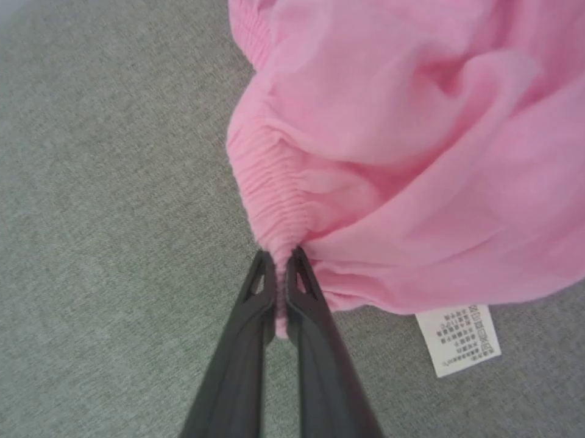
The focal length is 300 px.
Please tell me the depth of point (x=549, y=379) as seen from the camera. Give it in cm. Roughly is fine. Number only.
11
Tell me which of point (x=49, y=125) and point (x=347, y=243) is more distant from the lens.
point (x=49, y=125)
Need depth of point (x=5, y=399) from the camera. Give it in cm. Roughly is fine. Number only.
13
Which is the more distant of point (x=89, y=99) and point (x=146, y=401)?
point (x=89, y=99)
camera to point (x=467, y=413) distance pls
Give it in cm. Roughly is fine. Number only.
11
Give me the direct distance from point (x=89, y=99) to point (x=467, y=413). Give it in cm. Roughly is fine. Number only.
22
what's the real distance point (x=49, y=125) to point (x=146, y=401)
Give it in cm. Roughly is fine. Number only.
14
